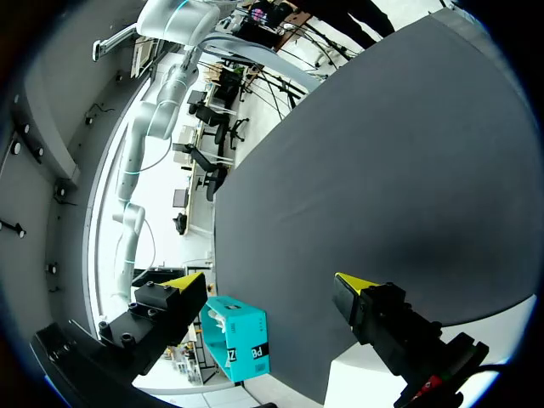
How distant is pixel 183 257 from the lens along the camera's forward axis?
291.9cm

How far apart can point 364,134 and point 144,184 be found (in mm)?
3659

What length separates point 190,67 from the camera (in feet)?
1.866

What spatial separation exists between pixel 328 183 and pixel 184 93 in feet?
2.226

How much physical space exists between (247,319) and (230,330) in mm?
73

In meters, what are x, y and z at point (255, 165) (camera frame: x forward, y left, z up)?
(0.768, 0.065, 0.188)

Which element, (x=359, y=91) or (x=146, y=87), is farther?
(x=146, y=87)

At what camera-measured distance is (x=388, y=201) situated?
0.289 metres

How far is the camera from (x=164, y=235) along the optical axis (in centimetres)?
284.3

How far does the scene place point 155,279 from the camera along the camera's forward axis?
1.972 meters

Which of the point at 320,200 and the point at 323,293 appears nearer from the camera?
the point at 323,293

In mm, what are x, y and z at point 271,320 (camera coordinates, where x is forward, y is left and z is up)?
(535, -4, -389)

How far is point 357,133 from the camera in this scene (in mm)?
356

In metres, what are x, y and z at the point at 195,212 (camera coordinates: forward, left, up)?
(3.230, 1.421, -0.069)

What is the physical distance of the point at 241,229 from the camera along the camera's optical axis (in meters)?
0.806

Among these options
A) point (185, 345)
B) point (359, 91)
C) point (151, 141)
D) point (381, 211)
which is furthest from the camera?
point (151, 141)

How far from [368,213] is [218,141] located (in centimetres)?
320.5

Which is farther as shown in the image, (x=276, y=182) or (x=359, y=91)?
(x=276, y=182)

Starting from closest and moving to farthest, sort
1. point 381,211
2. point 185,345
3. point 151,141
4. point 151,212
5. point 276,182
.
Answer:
point 381,211 < point 276,182 < point 185,345 < point 151,212 < point 151,141

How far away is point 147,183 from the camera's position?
2.881 meters

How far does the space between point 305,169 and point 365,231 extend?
9.86 inches

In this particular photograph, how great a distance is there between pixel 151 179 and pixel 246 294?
329.5 centimetres

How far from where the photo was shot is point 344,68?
1.246 ft
